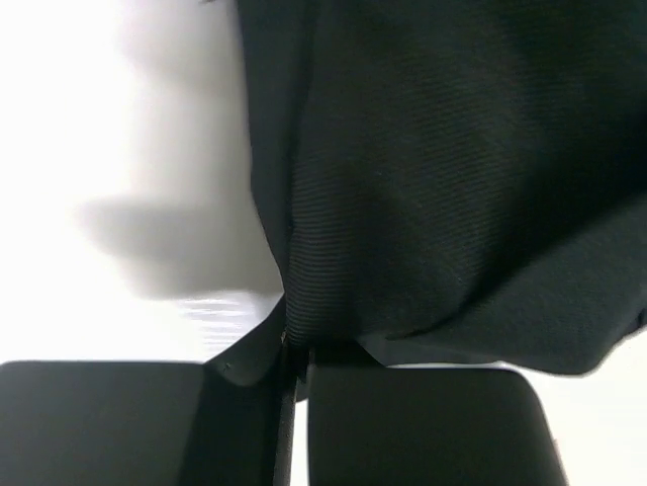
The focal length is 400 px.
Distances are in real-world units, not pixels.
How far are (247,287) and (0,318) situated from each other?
6.9 centimetres

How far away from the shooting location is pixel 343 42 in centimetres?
8.1

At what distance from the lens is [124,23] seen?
0.276 ft

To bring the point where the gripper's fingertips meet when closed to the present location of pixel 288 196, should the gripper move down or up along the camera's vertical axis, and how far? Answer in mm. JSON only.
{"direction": "up", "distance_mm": 29}

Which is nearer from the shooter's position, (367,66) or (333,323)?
(367,66)

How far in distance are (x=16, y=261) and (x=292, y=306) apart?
71mm

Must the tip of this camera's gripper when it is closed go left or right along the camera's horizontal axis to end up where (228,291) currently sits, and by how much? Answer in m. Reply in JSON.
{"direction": "left", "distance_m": 0.027}

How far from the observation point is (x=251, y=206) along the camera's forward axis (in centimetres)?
12.3

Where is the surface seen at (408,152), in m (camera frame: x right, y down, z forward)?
(0.019, -0.022, 0.091)

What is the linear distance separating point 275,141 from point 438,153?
0.039 m

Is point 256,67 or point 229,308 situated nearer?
point 256,67

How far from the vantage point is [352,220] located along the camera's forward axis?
3.85 inches

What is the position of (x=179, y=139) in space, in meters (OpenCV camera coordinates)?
(-0.037, -0.028, 0.102)

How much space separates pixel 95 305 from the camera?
117mm

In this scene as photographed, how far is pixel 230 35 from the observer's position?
0.095 m

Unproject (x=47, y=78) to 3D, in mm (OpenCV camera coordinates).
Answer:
(-58, -36, 83)

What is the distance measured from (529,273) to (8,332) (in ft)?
0.484

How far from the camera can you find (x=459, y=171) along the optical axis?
0.304ft

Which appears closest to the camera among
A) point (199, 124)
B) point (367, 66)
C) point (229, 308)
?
point (367, 66)

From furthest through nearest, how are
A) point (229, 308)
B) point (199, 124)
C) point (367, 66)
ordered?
point (229, 308) → point (199, 124) → point (367, 66)

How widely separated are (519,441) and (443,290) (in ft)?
0.269

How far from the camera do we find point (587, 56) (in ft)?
0.273

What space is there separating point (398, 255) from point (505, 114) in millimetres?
41

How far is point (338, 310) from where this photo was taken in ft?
0.347

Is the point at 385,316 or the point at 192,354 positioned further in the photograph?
the point at 192,354

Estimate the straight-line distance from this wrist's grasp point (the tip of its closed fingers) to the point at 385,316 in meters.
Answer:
0.045

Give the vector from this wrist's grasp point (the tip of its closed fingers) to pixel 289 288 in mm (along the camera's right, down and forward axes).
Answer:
(-3, -6, -42)
